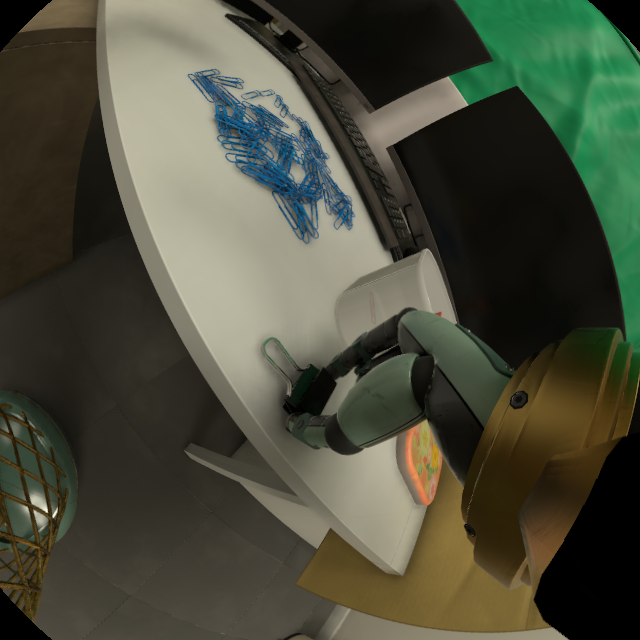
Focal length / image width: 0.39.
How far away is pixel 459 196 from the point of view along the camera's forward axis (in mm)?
353

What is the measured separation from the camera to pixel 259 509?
2.660ft

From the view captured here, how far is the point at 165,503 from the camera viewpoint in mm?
555

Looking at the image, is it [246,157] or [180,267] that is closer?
[180,267]

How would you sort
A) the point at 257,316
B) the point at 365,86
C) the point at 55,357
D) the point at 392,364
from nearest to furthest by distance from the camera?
the point at 392,364
the point at 257,316
the point at 365,86
the point at 55,357

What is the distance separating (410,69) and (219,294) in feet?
1.887

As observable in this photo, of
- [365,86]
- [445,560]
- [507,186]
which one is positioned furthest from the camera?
[365,86]

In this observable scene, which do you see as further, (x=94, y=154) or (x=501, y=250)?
(x=94, y=154)

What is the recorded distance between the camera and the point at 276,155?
0.199 m

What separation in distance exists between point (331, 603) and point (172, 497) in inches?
51.65

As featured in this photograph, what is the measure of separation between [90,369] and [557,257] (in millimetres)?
1104

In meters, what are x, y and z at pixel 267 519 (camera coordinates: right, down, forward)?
(-0.223, 0.848, 0.818)

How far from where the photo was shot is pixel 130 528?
424 millimetres

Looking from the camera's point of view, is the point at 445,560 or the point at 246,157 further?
the point at 445,560

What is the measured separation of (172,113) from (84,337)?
0.752 metres

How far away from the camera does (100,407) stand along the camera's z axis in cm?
51.0

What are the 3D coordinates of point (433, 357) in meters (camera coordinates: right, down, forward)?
(0.037, 0.012, 0.076)

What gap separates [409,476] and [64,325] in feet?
2.960

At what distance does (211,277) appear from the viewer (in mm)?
123

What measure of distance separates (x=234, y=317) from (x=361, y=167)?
0.328 m

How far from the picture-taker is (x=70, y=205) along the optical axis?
0.315 meters

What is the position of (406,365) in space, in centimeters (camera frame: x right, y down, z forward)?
(2.7, 1.4, 7.5)

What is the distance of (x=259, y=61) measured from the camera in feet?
0.759
